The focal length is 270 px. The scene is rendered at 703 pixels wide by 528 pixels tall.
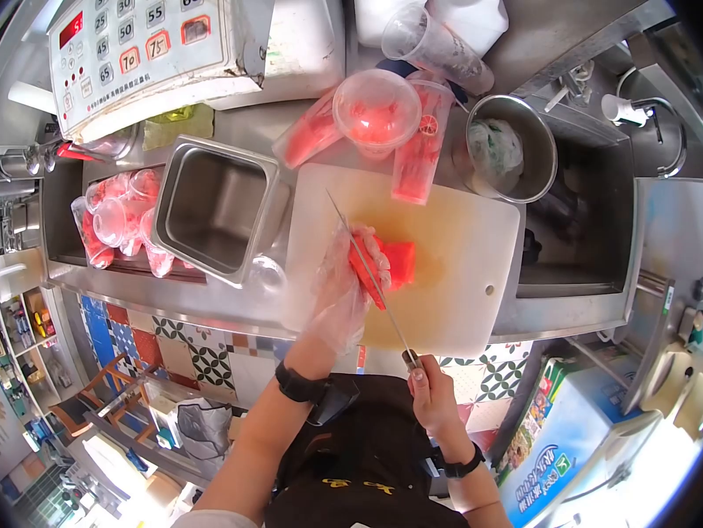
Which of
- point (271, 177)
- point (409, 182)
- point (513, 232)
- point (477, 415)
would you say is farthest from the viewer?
point (477, 415)

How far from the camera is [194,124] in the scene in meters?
0.403

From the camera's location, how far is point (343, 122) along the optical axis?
8.92 inches

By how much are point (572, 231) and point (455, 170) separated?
19.57 inches

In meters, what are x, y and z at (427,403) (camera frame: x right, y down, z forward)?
(0.098, 0.178, 0.303)

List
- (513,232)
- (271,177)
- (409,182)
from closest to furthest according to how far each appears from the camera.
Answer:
(271,177)
(409,182)
(513,232)

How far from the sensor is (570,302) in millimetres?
443

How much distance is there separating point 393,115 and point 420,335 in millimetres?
354

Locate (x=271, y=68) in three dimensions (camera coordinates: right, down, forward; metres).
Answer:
(-0.097, -0.243, 0.261)

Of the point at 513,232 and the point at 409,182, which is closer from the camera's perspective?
the point at 409,182

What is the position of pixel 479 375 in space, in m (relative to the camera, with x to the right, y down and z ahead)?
(0.791, 0.688, 1.431)

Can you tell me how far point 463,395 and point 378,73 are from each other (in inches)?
69.08

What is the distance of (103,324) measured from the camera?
1.730 m

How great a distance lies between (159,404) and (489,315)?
211.1 cm

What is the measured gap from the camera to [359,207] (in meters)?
0.400

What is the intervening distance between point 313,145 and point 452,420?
43.3 centimetres

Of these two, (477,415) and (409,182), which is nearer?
(409,182)

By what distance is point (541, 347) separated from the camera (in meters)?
1.334

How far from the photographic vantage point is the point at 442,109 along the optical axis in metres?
0.320

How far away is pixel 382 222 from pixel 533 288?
13.29 inches

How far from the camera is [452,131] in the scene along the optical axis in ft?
1.257

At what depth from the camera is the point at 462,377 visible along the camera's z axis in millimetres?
1442

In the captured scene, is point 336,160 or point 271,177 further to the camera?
point 336,160
